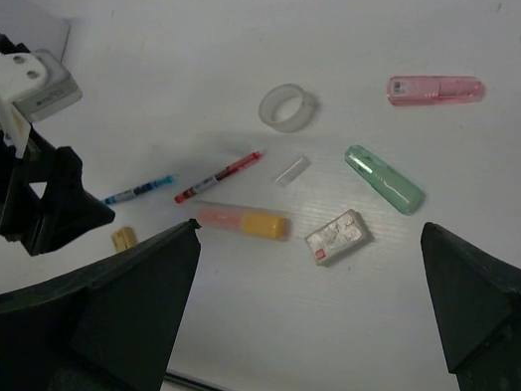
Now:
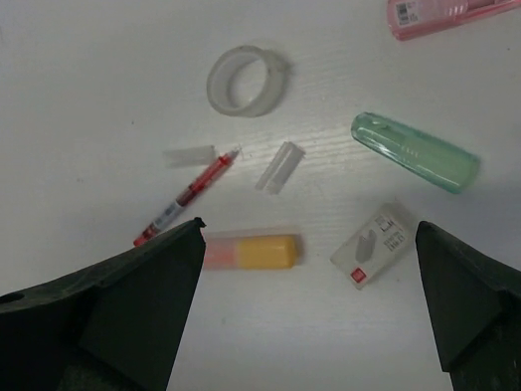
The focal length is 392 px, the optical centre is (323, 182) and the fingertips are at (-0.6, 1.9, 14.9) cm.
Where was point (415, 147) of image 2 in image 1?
[384, 176]
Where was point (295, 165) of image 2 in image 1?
[302, 170]
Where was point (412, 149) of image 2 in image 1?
[381, 177]
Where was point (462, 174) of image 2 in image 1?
[412, 202]
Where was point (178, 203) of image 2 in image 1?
[215, 177]
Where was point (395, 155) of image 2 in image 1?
[369, 178]
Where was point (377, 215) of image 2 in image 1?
[345, 214]
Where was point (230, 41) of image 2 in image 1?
[285, 79]
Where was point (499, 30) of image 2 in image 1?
[457, 113]
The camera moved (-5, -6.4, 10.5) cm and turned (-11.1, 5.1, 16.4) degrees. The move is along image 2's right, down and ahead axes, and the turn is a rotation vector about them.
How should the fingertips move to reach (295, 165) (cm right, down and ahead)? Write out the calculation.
In image 1: (302, 170)
Lens distortion: small
With the camera's turn undone = (302, 170) rotated by (11.1, -5.1, -16.4) degrees = (253, 105)
Shift in y = 105 - 165 = -60 px
Pixels from centre = 105 - 182 = -77 px
Depth = (focal length * move down - pixels from centre * move ahead) / shift = (392 * (-6.4) - (-77) * 10.5) / (-60) = (-2508.8 - (-808.5)) / (-60) = -1700.3 / (-60) = 28.3 cm
Right of the camera = (x - centre x) * depth / focal length = (295 - 323) * 28.3 / 392 = -2.0 cm
Down from the camera = (y - centre y) * depth / focal length = (165 - 182) * 28.3 / 392 = -1.2 cm
From the fingertips = (right, down, depth) - fingertips = (-2.0, -1.2, 28.3) - (-0.6, 1.9, 14.9) = (-1.4, -3.1, 13.4) cm
Between the fingers? no
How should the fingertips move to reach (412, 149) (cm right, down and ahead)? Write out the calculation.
In image 1: (381, 177)
Lens distortion: small
With the camera's turn undone = (381, 177) rotated by (11.1, -5.1, -16.4) degrees = (332, 90)
Shift in x = 332 - 412 = -80 px
Pixels from centre = 332 - 323 = 9 px
Depth = (focal length * move right - pixels from centre * move ahead) / shift = (392 * (-5) - 9 * 10.5) / (-80) = (-1960 - 94.5) / (-80) = -2054.5 / (-80) = 25.7 cm
Right of the camera = (x - centre x) * depth / focal length = (412 - 323) * 25.7 / 392 = 5.8 cm
Down from the camera = (y - centre y) * depth / focal length = (149 - 182) * 25.7 / 392 = -2.2 cm
From the fingertips = (right, down, depth) - fingertips = (5.8, -2.2, 25.7) - (-0.6, 1.9, 14.9) = (6.4, -4.1, 10.8) cm
Between the fingers? no
